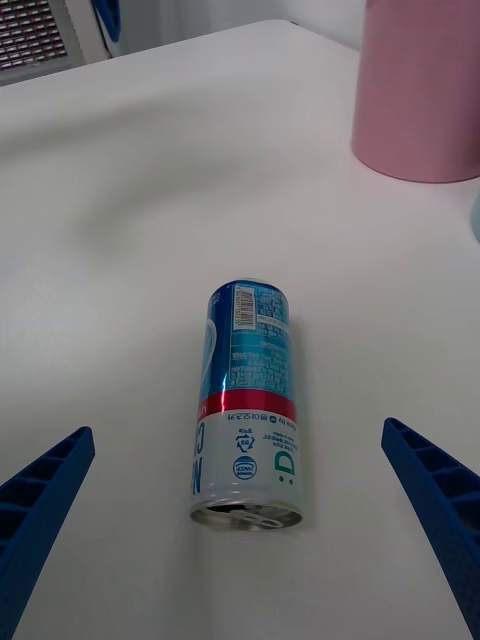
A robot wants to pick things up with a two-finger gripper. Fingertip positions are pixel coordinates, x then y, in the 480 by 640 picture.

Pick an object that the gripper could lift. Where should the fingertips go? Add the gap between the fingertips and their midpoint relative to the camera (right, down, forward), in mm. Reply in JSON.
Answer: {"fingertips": [[184, 400], [313, 396]], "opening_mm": 73, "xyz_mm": [7, 43, 222]}

